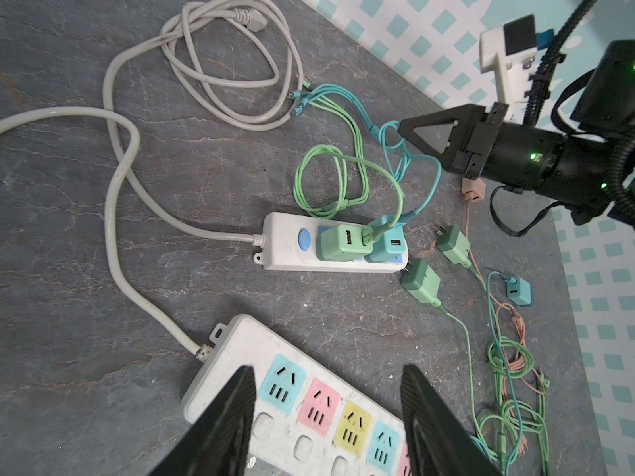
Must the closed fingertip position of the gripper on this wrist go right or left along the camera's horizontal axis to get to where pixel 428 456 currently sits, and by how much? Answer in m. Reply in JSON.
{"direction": "right", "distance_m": 0.028}

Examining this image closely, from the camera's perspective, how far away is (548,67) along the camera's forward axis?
0.231 metres

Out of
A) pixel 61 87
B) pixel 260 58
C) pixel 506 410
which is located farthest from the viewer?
pixel 506 410

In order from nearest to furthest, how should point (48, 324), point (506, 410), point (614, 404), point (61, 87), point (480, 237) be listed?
point (48, 324)
point (61, 87)
point (506, 410)
point (480, 237)
point (614, 404)

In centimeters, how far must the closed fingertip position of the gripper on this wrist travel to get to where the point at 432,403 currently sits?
3.7

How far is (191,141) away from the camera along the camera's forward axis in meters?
0.272

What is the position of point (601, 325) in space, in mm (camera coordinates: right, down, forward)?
(681, 196, 621)

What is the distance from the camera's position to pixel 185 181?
26.0 cm

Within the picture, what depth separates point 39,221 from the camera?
0.668ft

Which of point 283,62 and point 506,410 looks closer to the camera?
point 283,62

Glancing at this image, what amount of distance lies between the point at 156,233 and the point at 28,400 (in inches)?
4.96

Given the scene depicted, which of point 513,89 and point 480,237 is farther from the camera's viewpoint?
point 480,237

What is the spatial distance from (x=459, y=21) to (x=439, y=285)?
1.390 ft

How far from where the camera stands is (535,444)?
17.21 inches

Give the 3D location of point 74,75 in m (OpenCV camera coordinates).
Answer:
(-0.212, -0.132, 0.235)

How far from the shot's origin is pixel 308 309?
294 millimetres

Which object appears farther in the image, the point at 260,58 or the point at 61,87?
the point at 260,58

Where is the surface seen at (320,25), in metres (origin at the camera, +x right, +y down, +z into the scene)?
(0.005, -0.314, 0.411)

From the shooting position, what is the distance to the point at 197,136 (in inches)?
10.87

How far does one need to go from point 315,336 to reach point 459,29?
53.5 centimetres

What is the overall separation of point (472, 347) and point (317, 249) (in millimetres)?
314

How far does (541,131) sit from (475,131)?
0.062 metres

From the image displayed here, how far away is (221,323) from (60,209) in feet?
0.486

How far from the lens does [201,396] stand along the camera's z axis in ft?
0.664

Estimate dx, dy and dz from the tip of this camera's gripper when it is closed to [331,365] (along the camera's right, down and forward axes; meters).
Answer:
(0.013, 0.080, 0.196)

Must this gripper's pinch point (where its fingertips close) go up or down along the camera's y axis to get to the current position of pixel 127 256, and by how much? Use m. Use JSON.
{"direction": "up", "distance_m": 0.034}

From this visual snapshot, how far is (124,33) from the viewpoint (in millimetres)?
263
